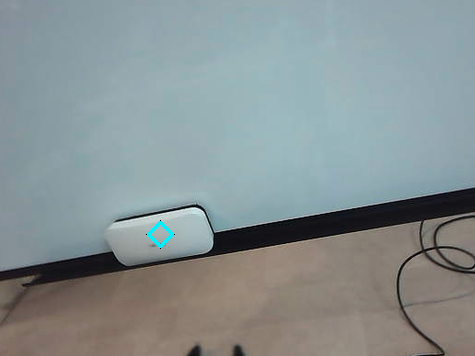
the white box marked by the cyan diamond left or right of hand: left
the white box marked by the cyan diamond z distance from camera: 50cm
